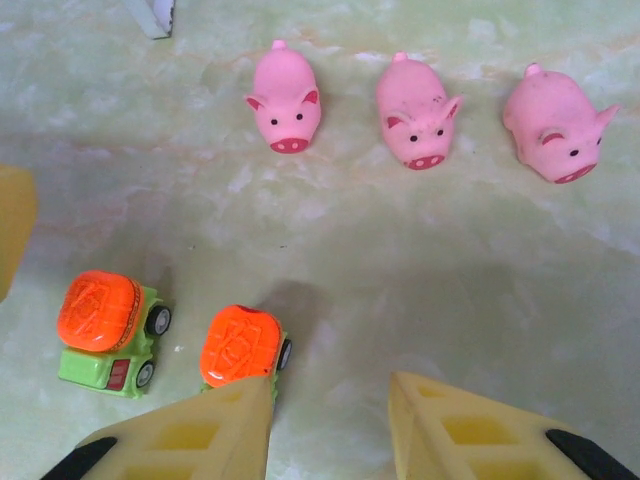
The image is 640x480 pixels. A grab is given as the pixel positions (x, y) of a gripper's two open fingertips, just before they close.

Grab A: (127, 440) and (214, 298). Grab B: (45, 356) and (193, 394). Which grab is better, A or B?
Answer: B

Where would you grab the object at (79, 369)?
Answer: [[73, 415], [168, 250]]

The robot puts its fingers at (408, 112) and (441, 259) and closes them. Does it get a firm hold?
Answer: No

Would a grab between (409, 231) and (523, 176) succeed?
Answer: No

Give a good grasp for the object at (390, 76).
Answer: [[343, 162], [488, 102]]

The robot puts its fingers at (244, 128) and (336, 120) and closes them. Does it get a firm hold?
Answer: Yes

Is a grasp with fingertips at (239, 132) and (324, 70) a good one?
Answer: Yes

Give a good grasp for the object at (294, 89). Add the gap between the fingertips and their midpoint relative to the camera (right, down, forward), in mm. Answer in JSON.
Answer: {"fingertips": [[238, 110], [344, 101]], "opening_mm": 53, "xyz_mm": [-16, -66, 190]}

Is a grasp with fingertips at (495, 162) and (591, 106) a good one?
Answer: Yes

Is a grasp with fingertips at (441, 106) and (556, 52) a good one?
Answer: No

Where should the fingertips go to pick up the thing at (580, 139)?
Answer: [[491, 191], [605, 90]]

